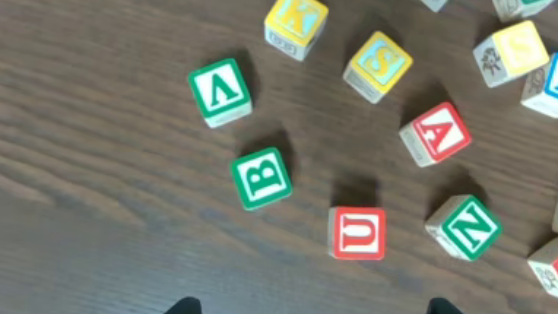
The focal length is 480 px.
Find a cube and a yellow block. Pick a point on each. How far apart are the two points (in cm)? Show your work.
Cube: at (294, 25), depth: about 29.2 cm
Yellow block: at (381, 62), depth: about 29.4 cm
Gap in the image plane: about 5.9 cm
Depth gap = 29.4 - 29.2 = 0.2 cm
Total distance = sqrt(gap in the image plane^2 + depth gap^2) = sqrt(5.9^2 + 0.2^2) = 5.9 cm
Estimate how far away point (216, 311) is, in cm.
29.8
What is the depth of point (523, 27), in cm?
30.4
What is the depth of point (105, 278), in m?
0.295
